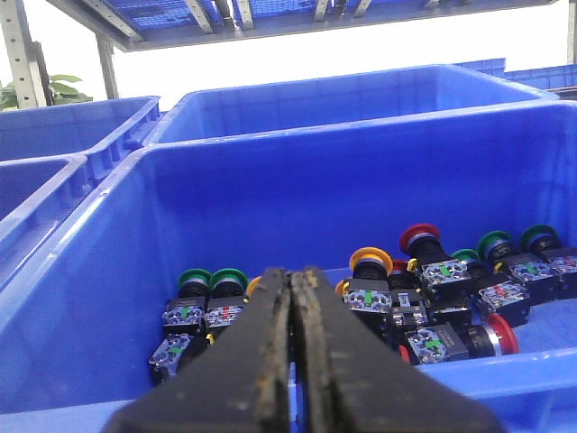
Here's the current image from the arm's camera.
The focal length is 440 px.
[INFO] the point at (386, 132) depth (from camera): 42 cm
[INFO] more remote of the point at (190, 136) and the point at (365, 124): the point at (190, 136)
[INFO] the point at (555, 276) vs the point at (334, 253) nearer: the point at (555, 276)
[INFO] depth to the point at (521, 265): 41 cm
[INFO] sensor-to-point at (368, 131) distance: 42 cm
